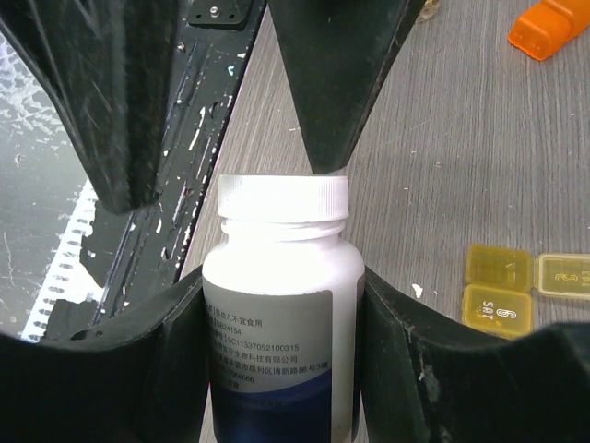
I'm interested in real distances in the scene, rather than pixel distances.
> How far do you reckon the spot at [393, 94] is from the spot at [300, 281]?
29cm
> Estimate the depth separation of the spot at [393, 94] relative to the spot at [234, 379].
23cm
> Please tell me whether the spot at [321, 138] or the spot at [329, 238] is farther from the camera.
The spot at [321, 138]
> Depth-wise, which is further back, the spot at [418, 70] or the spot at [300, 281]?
The spot at [418, 70]
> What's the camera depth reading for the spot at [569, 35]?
30cm
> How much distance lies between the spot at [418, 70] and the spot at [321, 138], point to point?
25cm
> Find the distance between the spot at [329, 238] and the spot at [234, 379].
5cm
